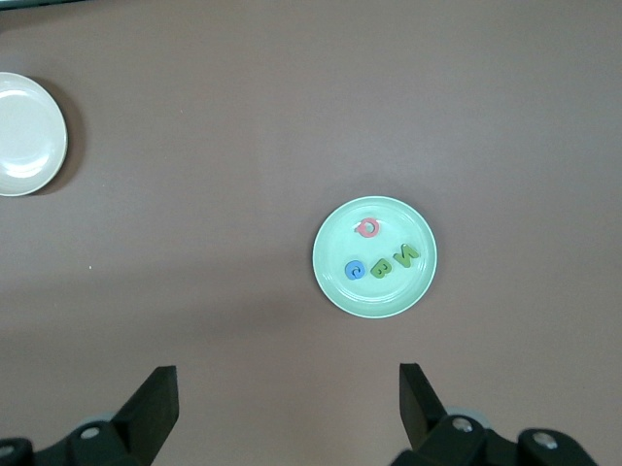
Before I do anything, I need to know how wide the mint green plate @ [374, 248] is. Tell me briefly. The width across the mint green plate @ [374, 248] works out to 19.7 centimeters.
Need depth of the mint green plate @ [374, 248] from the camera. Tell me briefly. From the viewpoint of this photo, the mint green plate @ [374, 248] is 61.9 centimeters away.
